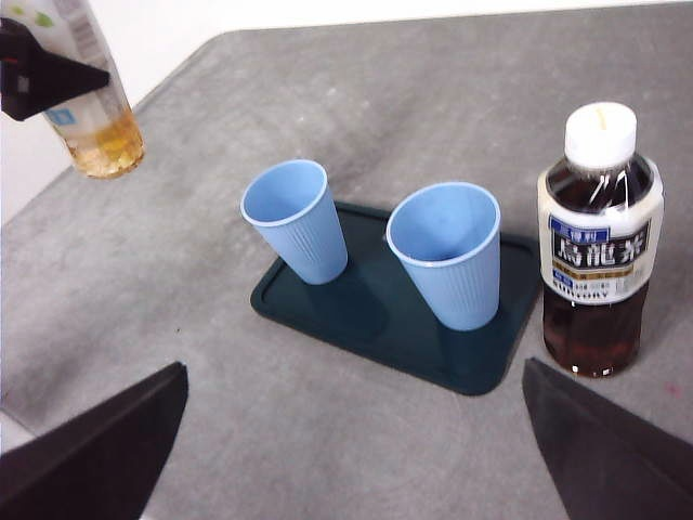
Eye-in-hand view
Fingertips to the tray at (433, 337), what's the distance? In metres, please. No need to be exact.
The gap between the jaw tips and the tray at (433, 337) is about 0.30 m.
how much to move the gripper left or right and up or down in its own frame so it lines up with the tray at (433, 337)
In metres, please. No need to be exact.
Aligning the claw with the tray at (433, 337) in the tool frame takes 0.07 m to the right and 0.14 m down.
